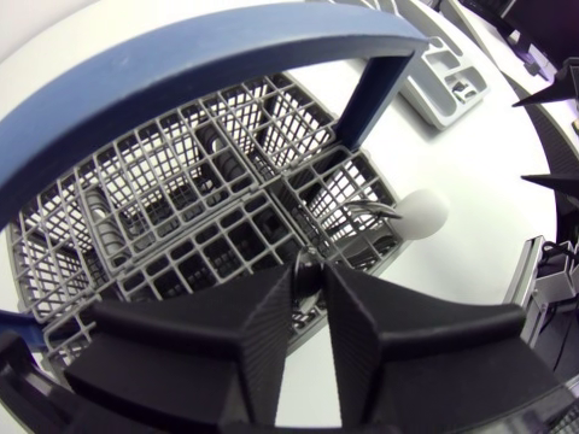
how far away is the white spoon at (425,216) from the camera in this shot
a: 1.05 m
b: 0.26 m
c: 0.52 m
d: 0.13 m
d: 0.13 m
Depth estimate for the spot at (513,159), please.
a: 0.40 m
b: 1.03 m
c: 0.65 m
a: 0.40 m
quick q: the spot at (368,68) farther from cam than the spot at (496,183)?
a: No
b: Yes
a: No
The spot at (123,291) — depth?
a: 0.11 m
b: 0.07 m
a: 0.11 m
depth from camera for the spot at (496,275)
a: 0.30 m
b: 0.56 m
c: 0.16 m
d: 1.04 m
a: 0.30 m
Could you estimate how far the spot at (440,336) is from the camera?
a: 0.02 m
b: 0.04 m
b: 0.04 m
